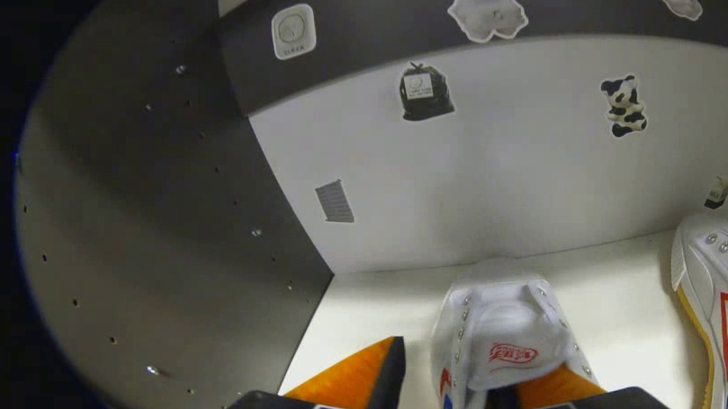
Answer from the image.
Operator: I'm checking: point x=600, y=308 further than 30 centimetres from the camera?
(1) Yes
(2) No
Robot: 2
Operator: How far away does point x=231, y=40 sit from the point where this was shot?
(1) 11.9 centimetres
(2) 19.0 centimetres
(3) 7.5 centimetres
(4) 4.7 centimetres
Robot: 2
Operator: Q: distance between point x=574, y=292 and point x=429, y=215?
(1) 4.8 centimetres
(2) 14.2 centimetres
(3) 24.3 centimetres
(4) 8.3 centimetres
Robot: 2
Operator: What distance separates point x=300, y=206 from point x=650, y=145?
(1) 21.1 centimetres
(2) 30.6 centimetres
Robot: 2
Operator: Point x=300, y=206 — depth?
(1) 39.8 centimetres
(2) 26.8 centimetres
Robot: 2
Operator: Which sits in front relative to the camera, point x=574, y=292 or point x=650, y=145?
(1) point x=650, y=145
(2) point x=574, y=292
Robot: 1
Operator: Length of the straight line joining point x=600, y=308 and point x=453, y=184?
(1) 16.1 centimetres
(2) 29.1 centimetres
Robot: 1
